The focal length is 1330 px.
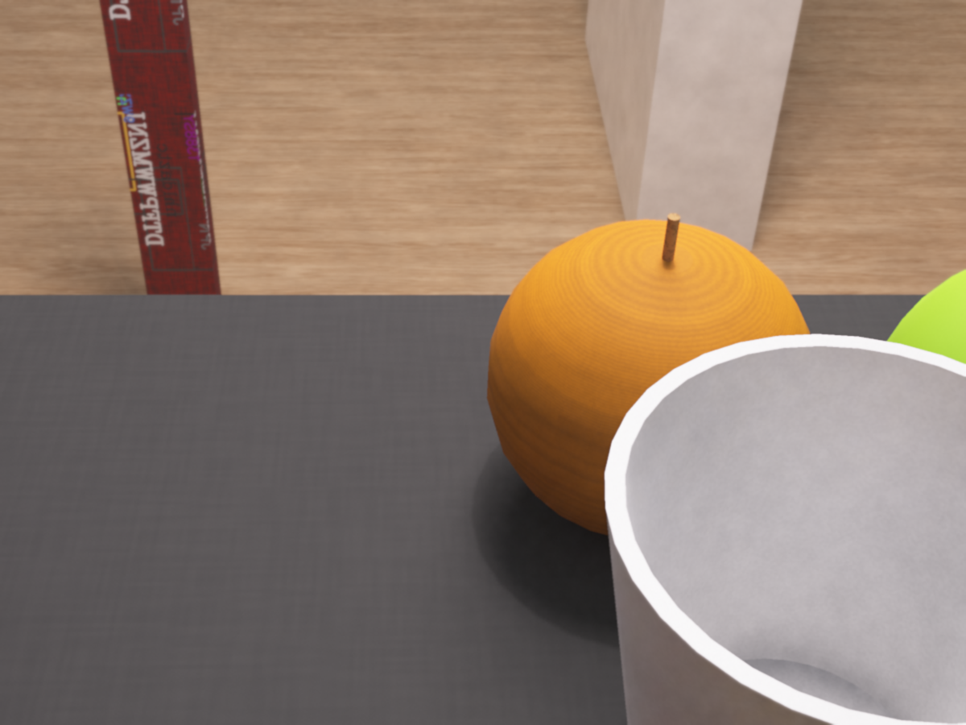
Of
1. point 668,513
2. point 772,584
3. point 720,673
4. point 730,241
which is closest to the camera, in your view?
point 720,673

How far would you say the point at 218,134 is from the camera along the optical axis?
1.94 meters

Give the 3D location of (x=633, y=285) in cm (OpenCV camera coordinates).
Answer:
(3.0, -1.5, 26.6)

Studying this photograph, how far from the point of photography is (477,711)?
0.27 meters

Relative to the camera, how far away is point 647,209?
5.590 ft

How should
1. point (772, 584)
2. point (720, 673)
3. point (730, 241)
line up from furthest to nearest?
point (730, 241) → point (772, 584) → point (720, 673)

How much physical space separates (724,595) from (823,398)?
46mm

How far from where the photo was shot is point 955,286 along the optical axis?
10.74 inches

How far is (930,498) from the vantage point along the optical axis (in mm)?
242

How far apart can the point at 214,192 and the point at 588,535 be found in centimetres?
159.4

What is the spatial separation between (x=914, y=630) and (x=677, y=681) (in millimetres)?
80

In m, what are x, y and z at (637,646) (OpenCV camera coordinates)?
(0.024, 0.044, 0.204)

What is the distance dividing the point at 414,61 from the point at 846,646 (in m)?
1.95

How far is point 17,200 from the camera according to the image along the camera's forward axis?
70.46 inches

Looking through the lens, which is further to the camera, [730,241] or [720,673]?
[730,241]

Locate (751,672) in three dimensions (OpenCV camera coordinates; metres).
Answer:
(0.036, 0.042, 0.181)

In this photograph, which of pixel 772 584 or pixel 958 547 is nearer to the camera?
pixel 958 547

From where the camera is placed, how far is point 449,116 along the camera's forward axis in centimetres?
199.9

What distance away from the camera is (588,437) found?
10.36 inches

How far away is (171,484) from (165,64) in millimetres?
1086

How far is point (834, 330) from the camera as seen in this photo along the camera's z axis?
0.36 m

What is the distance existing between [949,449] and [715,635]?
0.06 metres

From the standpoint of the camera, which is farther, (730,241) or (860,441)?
(730,241)
